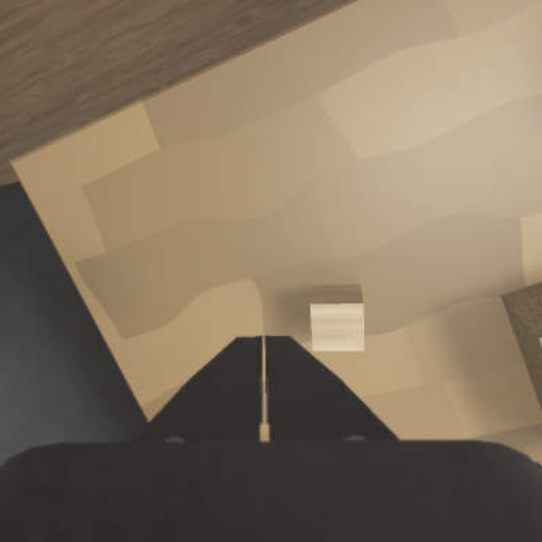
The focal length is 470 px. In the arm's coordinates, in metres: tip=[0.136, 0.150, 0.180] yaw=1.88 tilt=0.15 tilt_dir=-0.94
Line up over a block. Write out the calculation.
Block: pixel (338, 318)
Where the gripper would land: (292, 249)
Offset right in the picture ~ 0.027 m
Offset up in the picture ~ -0.030 m
Picture right, in the arm's axes = (cos(yaw), sin(yaw)) = (cos(1.88), sin(1.88)) = (-0.304, 0.953)
Picture up, in the arm's axes = (-sin(yaw), cos(yaw)) = (-0.953, -0.304)
Move = offset right * picture right + offset up * picture up = 0.027 * (-0.304, 0.953) + (-0.030) * (-0.953, -0.304) = (0.020, 0.035) m
Target = tip + move = (0.136, 0.150) + (0.020, 0.035) = (0.156, 0.185) m
Distance to move = sqrt(0.020**2 + 0.035**2) = 0.040 m
Already lined up (within 0.02 m)? 0.040 >= 0.02, so no
